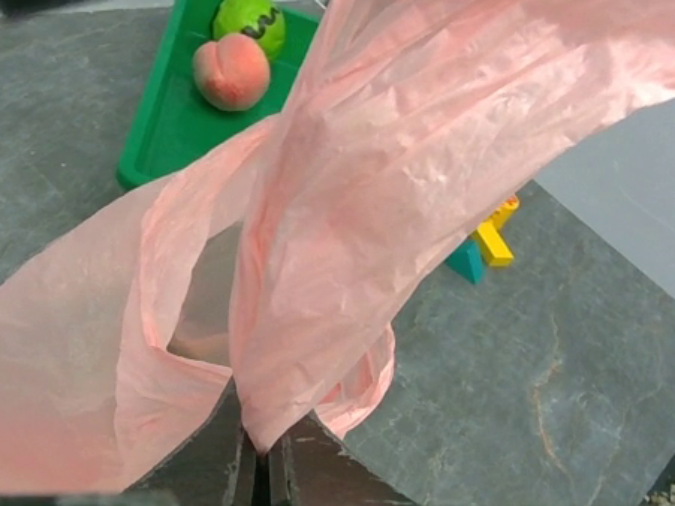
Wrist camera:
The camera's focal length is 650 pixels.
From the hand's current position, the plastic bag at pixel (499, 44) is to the right.
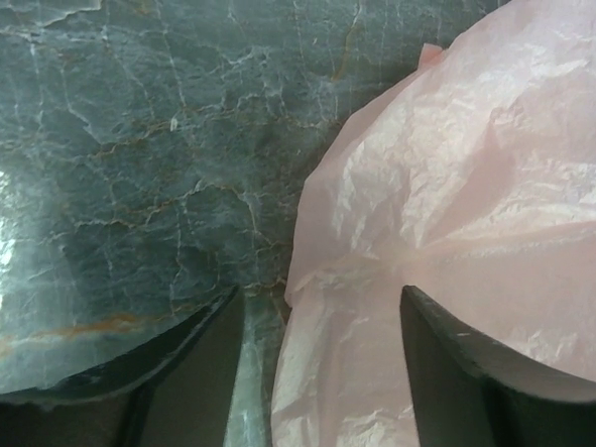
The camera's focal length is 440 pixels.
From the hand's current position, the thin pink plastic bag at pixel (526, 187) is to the right.
